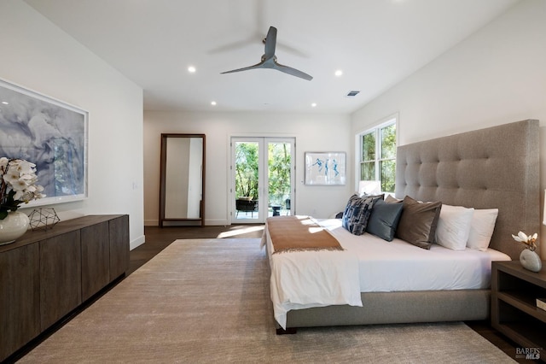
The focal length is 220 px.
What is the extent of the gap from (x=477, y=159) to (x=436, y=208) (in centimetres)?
63

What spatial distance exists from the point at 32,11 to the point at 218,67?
6.07 ft

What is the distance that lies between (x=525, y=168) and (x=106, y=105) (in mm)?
4734

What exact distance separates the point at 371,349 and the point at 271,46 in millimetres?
2812

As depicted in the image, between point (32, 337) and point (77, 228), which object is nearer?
point (32, 337)

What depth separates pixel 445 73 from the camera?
2688mm

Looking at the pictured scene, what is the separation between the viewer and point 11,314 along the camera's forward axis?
4.80 feet

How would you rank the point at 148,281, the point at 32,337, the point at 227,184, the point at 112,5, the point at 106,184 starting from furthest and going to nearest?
the point at 227,184
the point at 106,184
the point at 148,281
the point at 112,5
the point at 32,337

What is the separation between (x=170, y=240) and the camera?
425 cm

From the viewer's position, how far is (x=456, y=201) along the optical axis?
237 centimetres

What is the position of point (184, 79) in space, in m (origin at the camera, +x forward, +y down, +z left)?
(3.60, -1.66, 1.44)

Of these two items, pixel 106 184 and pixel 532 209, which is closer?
pixel 532 209

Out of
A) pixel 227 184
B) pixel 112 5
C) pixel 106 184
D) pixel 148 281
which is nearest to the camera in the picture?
pixel 112 5

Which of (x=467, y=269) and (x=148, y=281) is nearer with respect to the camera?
(x=467, y=269)

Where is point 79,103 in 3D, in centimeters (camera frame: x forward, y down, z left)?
(268, -95, 235)

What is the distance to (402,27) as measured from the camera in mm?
2277

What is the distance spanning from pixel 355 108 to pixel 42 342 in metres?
5.85

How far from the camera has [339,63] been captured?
3035mm

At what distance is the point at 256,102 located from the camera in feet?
15.8

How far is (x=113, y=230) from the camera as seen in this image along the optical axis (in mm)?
2537

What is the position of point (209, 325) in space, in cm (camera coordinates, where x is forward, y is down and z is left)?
(185, 120, 53)

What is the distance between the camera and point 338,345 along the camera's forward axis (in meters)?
1.62

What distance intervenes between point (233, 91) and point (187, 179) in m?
2.48
